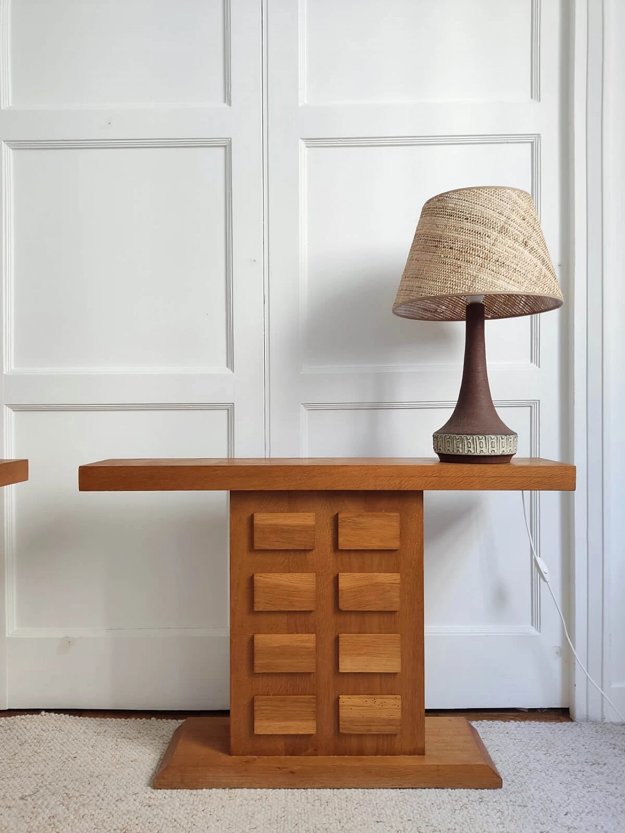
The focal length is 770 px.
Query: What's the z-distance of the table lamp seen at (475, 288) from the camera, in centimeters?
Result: 158.8 cm
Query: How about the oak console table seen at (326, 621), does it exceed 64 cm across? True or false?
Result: true
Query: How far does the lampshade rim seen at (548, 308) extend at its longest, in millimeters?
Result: 391 mm
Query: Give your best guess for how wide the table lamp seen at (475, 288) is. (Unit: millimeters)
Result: 349 mm
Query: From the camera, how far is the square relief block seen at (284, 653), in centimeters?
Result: 166.7 cm
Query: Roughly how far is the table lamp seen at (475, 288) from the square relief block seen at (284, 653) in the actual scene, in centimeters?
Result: 87.6 cm
